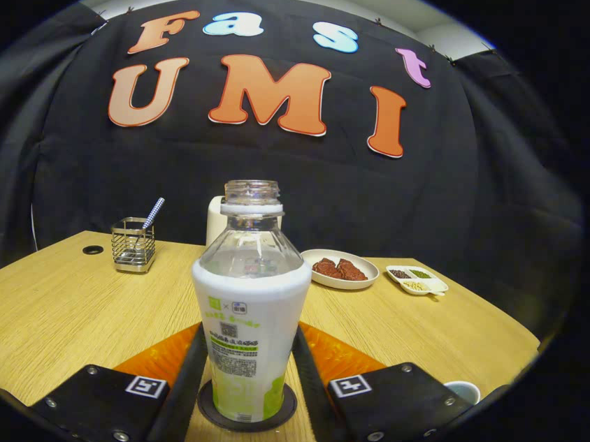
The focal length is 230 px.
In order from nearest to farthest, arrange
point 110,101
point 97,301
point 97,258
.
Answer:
point 97,301 < point 97,258 < point 110,101

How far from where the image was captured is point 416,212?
0.775m

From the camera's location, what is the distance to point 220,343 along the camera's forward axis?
0.093 m

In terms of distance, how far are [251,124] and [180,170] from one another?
0.243 m

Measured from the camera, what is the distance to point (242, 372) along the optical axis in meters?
0.096

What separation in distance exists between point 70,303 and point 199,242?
0.439m

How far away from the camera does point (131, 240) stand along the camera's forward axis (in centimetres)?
34.3

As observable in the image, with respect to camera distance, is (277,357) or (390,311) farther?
(390,311)

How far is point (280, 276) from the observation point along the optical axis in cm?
9.0

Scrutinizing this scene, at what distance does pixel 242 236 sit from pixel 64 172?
2.759 feet

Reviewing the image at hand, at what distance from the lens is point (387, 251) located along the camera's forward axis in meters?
0.774

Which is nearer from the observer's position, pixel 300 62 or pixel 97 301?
pixel 97 301

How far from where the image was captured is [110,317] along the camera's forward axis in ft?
0.631

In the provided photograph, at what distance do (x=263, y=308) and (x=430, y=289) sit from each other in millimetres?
503

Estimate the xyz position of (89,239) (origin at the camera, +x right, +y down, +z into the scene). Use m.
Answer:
(-0.530, 0.048, 0.417)

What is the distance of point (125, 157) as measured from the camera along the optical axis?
515 mm

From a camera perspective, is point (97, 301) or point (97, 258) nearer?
point (97, 301)

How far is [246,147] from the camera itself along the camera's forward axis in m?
0.579

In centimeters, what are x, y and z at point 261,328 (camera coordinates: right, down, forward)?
(-1.3, 5.4, 9.0)

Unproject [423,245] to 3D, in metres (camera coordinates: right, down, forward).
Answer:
(0.527, 0.103, 0.822)

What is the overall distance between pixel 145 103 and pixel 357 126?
2.137 feet

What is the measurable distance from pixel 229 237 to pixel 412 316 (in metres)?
0.387

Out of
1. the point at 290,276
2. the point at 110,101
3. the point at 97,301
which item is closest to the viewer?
the point at 290,276
